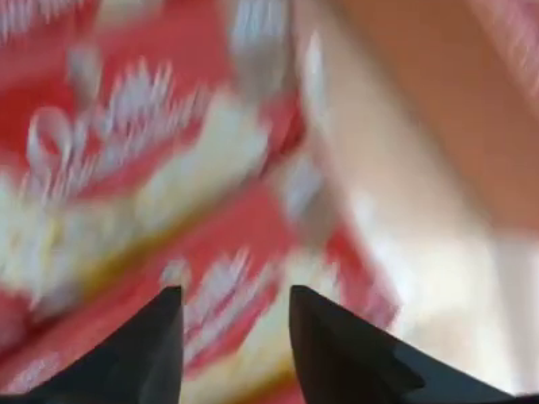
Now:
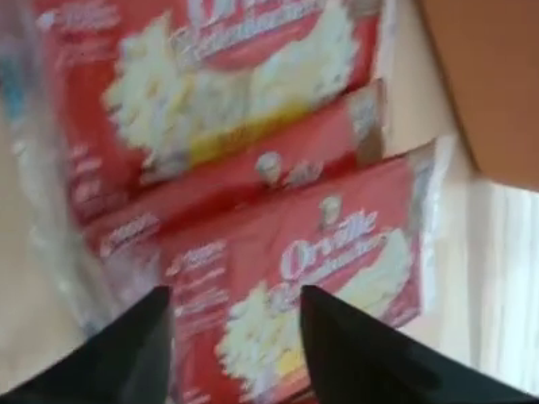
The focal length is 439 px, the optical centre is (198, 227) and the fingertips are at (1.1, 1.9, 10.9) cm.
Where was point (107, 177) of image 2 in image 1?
out of view
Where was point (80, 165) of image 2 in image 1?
out of view
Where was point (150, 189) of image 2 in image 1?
[48, 325]
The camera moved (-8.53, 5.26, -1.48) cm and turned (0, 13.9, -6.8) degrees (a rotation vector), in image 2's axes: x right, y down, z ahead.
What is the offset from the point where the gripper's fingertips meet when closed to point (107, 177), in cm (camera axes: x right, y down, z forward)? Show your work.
Same point in image 1: out of view, so can't triangulate
Estimated depth ≈ 15.4 cm
Right of the camera = (x − centre x) × depth / focal length = (107 − 198) × 15.4 / 439 = -3.2 cm
Down from the camera = (y − centre y) × depth / focal length = (177 − 227) × 15.4 / 439 = -1.8 cm
Offset = (right, down, depth) − fingertips = (-3.2, -1.8, 15.4) − (1.1, 1.9, 10.9) = (-4.3, -3.7, 4.5) cm
Between the fingers? no
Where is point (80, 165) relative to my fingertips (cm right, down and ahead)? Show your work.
Same point in image 1: out of view, so can't triangulate
Estimated depth ≈ 15.0 cm
Right of the camera = (x − centre x) × depth / focal length = (80 − 198) × 15.0 / 439 = -4.0 cm
Down from the camera = (y − centre y) × depth / focal length = (165 − 227) × 15.0 / 439 = -2.1 cm
Offset = (right, down, depth) − fingertips = (-4.0, -2.1, 15.0) − (1.1, 1.9, 10.9) = (-5.1, -4.0, 4.1) cm
Between the fingers? no
